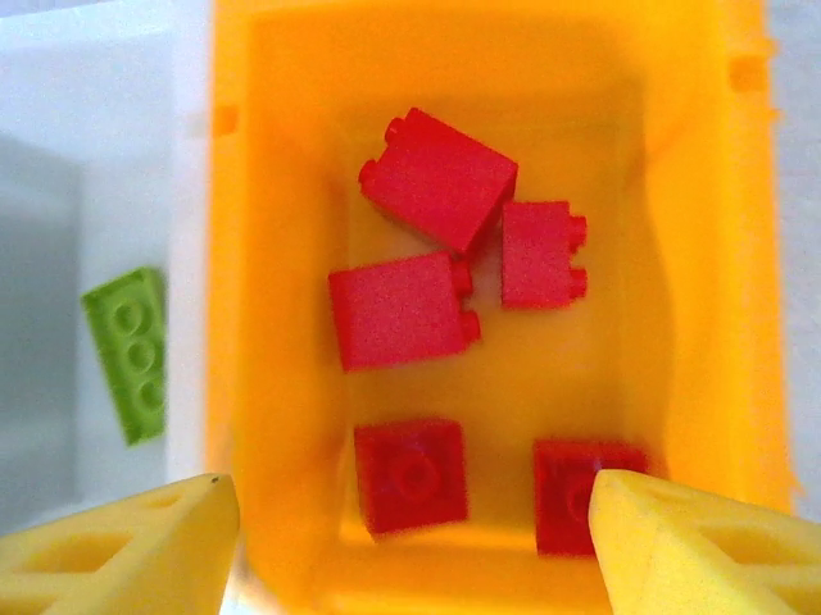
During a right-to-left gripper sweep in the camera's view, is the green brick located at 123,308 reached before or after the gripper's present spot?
after
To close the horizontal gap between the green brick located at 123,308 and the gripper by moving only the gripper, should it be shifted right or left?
left
